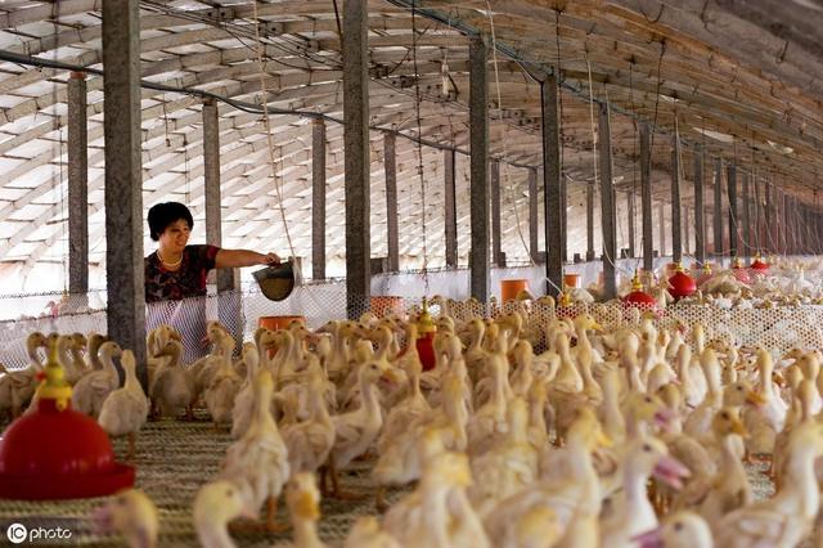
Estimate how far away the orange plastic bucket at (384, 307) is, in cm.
1007.0
